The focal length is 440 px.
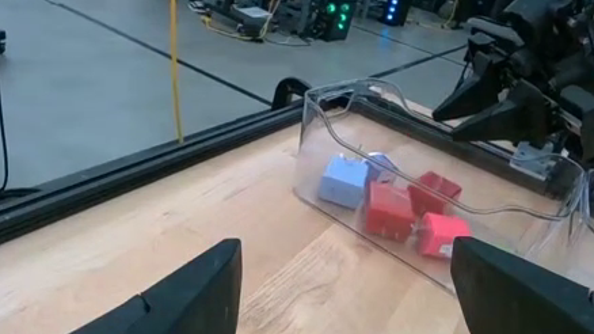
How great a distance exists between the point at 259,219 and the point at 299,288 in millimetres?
92

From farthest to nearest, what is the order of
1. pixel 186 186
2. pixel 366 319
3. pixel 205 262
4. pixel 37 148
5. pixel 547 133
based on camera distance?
pixel 37 148 > pixel 186 186 > pixel 547 133 > pixel 366 319 > pixel 205 262

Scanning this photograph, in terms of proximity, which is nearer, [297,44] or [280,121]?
[280,121]

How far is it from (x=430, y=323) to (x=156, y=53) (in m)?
3.445

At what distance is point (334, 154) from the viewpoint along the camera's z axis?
41.3 centimetres

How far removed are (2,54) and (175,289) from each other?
3333 millimetres

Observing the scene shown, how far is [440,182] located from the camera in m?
0.498

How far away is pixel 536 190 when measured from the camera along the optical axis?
60.2cm

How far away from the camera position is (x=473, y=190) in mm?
570

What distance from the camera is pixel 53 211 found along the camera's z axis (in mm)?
355

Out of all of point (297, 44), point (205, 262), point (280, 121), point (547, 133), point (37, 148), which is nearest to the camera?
point (205, 262)

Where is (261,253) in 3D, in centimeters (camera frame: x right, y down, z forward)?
(-3.1, 7.4, 37.6)

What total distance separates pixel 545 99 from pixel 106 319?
388mm

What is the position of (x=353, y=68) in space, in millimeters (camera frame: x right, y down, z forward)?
(547, -951, 4269)

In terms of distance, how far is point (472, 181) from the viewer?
1.950 feet

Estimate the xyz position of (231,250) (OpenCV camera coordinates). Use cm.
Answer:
(-1.5, 1.8, 9.7)

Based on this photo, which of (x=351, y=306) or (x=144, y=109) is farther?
(x=144, y=109)

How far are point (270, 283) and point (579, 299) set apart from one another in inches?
11.60

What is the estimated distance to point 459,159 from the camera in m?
0.650

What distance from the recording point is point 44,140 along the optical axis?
2027mm

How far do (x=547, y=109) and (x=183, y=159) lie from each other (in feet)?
1.142

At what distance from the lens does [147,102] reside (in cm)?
261.3

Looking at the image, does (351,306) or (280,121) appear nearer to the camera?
(351,306)
